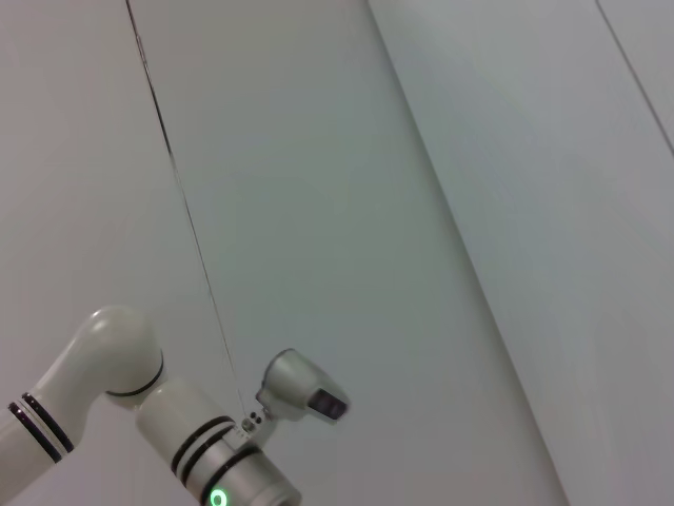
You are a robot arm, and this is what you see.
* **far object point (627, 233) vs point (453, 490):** Point (453, 490).
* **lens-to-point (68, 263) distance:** 80.1 centimeters.
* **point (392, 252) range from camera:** 86.6 centimeters.
